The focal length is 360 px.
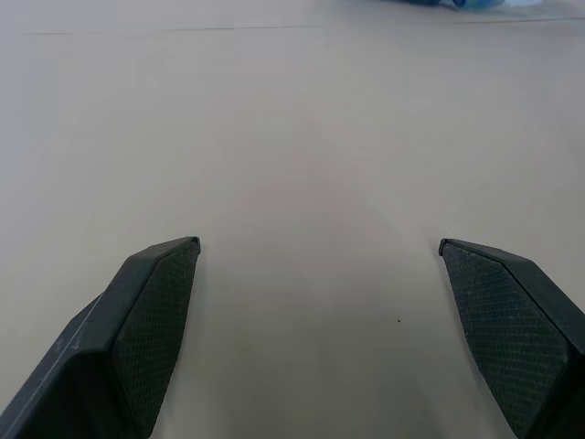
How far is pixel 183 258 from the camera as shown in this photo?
3.43 inches

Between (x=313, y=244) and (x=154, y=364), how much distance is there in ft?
0.189

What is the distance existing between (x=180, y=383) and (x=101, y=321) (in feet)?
0.112

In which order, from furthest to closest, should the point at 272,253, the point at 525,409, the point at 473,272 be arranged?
the point at 272,253 > the point at 473,272 > the point at 525,409

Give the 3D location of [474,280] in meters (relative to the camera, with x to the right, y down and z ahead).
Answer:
(0.043, 0.014, 0.084)

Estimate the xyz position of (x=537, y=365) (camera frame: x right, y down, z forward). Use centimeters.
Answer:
(4.1, 2.5, 6.0)

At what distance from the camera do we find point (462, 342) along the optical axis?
0.299 ft

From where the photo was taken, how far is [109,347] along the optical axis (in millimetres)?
55

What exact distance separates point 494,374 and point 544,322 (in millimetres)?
21

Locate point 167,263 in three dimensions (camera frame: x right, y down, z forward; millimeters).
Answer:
(-27, 10, 78)

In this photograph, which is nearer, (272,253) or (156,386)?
(156,386)

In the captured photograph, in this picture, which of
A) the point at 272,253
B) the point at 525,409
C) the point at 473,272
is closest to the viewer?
the point at 525,409

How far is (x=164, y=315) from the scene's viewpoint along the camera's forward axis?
0.247 feet

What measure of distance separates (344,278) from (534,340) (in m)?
0.051

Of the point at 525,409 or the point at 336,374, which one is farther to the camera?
the point at 336,374

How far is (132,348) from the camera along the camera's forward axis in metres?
0.061

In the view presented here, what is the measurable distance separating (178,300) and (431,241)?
0.075 meters

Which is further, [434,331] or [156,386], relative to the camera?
[434,331]

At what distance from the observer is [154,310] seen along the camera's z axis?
0.227ft

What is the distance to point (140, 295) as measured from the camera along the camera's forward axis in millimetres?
64

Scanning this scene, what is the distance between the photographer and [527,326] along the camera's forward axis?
0.063m

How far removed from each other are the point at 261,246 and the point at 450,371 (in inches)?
2.35

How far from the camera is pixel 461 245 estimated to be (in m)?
0.095
